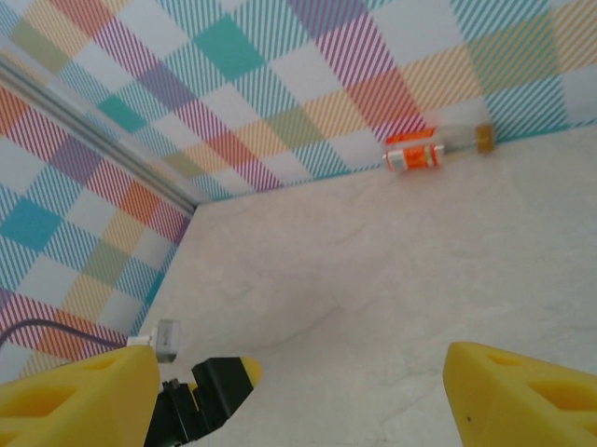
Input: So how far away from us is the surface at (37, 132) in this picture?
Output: ~77.1 cm
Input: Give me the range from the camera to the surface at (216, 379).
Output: ~35.9 cm
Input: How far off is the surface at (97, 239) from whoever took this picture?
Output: ~84.8 cm
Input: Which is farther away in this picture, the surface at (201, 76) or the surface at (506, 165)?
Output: the surface at (201, 76)
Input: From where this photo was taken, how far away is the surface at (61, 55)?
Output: ~66.9 cm
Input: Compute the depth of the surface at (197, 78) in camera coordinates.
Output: ~62.8 cm
